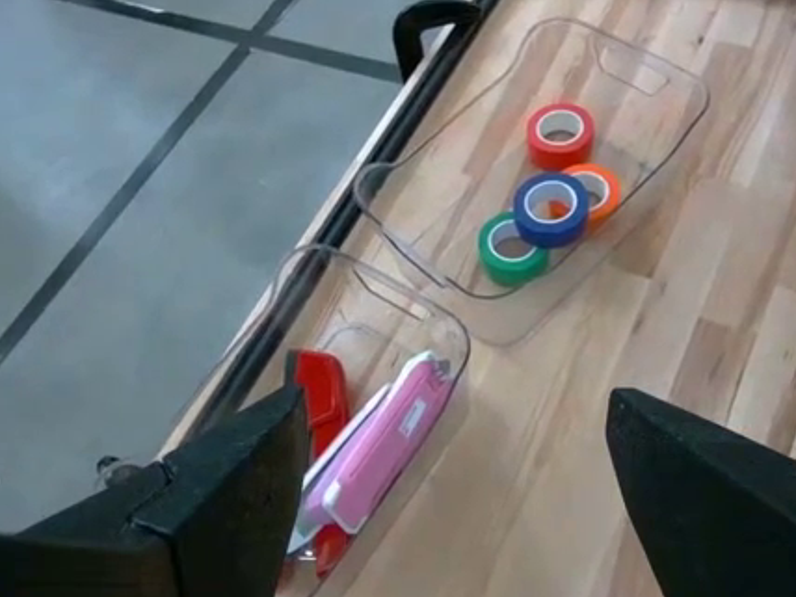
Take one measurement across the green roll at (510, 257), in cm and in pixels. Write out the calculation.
Physical size ≈ 6.1 cm
Endpoints: (482, 227), (531, 278)
Size in the image = √((531 − 482)² + (278 − 227)²) = 71 px
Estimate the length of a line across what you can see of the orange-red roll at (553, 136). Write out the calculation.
Physical size ≈ 6.1 cm
Endpoints: (527, 136), (594, 136)
Size in the image = 594 − 527 = 67 px
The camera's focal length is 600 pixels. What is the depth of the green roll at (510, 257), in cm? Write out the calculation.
Distance from the camera = focal length × physical size / size in the image = 600 × 6.1 / 71 = 51.5 cm
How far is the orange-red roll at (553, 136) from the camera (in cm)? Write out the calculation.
Distance from the camera = focal length × physical size / size in the image = 600 × 6.1 / 67 = 54.6 cm
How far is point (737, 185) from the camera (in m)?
0.526
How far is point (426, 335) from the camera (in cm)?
52.3
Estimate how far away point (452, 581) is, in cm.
42.9
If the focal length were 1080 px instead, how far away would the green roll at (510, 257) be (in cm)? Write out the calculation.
Distance from the camera = focal length × physical size / size in the image = 1080 × 6.1 / 71 = 92.8 cm
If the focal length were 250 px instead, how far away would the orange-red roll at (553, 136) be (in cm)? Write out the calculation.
Distance from the camera = focal length × physical size / size in the image = 250 × 6.1 / 67 = 22.8 cm
